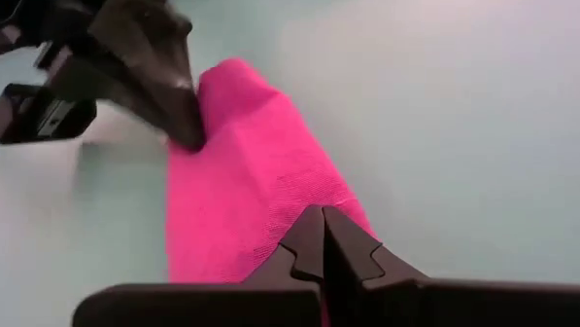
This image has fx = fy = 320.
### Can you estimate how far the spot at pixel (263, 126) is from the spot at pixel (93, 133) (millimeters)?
163

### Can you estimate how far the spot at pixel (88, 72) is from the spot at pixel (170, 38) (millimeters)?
52

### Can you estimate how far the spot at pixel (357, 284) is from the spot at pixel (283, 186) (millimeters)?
81

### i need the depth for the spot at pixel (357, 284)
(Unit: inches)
2.4

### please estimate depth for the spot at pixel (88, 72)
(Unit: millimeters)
178

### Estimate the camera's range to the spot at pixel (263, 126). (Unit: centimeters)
17.7

